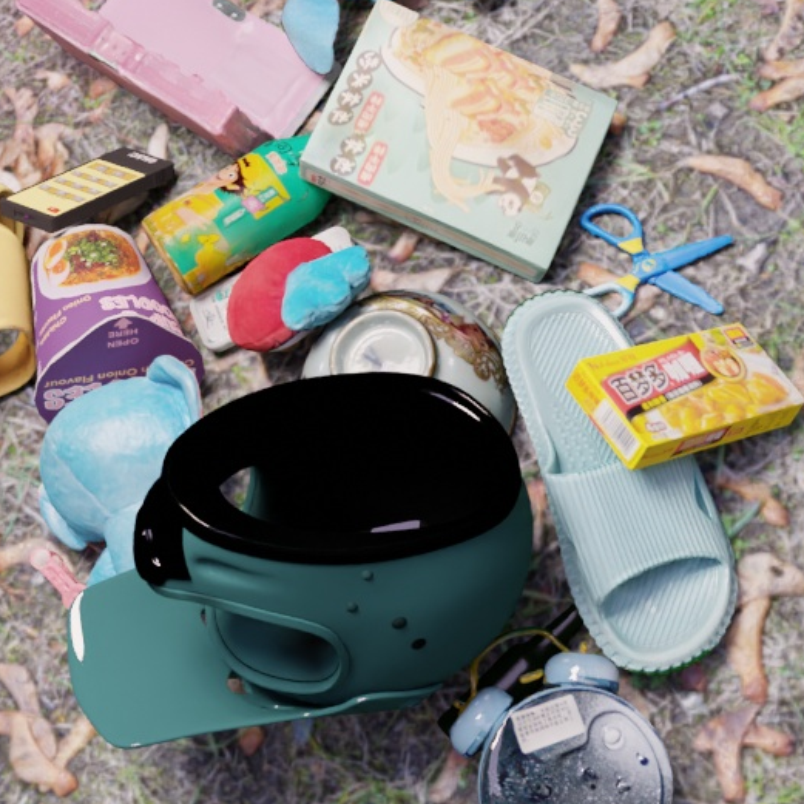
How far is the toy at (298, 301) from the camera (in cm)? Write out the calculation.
Opposite edges: (227, 325), (367, 254)
True span ≈ 11.0 cm
Span in pixels = sqrt((367 - 227)^2 + (325 - 254)^2) = 157 px
Focal length ≈ 1420 px
Distance from the camera = focal length * true span / span in pixels = 1420 * 11.0 / 157 = 99.5 cm
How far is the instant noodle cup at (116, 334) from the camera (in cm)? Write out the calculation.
Opposite edges: (51, 237), (51, 420)
True span ≈ 13.4 cm
Span in pixels = 420 - 237 = 183 px
Distance from the camera = focal length * true span / span in pixels = 1420 * 13.4 / 183 = 104.0 cm
